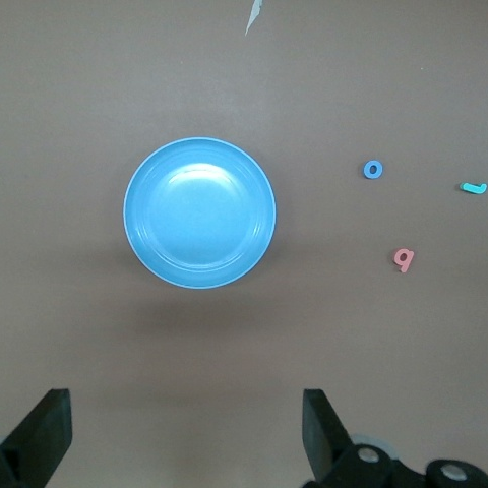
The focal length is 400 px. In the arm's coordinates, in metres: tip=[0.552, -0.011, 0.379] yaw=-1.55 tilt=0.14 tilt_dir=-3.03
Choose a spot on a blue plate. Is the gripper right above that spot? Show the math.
Blue plate: pixel (200, 214)
Going straight down, the gripper lands at: (201, 231)
Error right in the image ≈ -0.001 m
Error up in the image ≈ 0.024 m
Image right, in the arm's axes = (cos(yaw), sin(yaw)) = (cos(-1.55), sin(-1.55)) = (0.021, -1.000)
Image up, in the arm's axes = (-sin(yaw), cos(yaw)) = (1.000, 0.021)
Move = error right × image right + error up × image up = -0.001 × (0.021, -1.000) + 0.024 × (1.000, 0.021) = (0.024, 0.002) m
Target = tip + move = (0.552, -0.011) + (0.024, 0.002) = (0.576, -0.009) m
Distance to move = √(0.024² + 0.002²) = 0.024 m
Lined up (within 0.02 m)? 0.024 ≥ 0.02, so no
